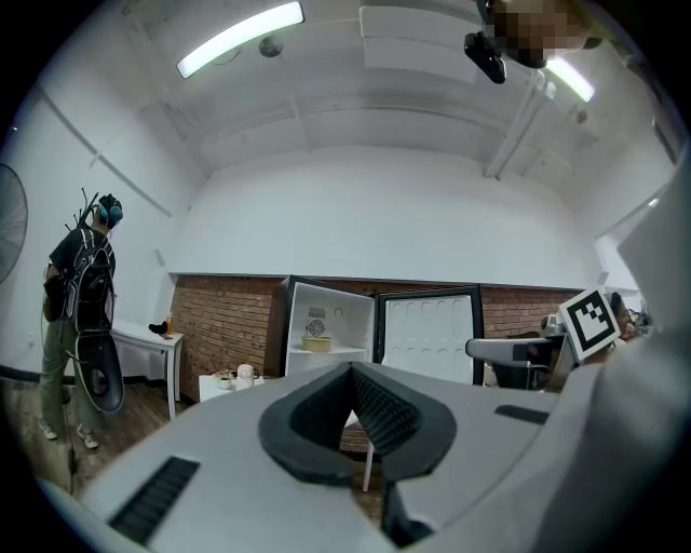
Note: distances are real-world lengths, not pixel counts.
Q1. I'd like to know the distance between pixel (x=385, y=139) and pixel (x=204, y=204).
A1. Around 240 centimetres

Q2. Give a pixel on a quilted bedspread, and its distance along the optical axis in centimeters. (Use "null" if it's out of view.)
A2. null

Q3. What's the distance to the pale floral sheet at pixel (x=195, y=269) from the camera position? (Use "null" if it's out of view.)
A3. null

